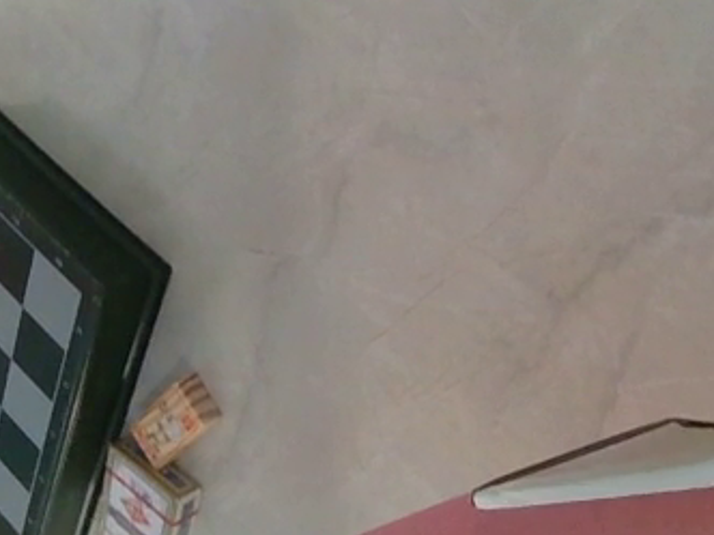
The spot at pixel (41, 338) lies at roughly 0.470 m from the camera.
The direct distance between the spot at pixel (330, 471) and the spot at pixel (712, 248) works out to 0.219 m.
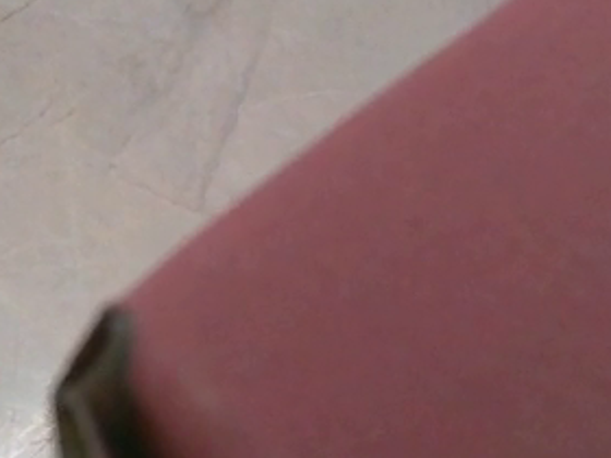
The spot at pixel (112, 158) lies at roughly 0.285 m from the camera.
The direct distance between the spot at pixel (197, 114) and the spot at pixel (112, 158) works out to 0.038 m.
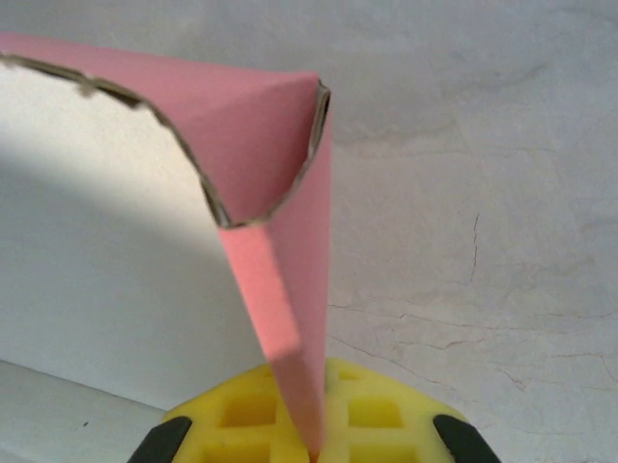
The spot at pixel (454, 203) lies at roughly 0.255 m from the camera.
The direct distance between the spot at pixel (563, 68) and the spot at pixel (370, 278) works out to 0.230 m.
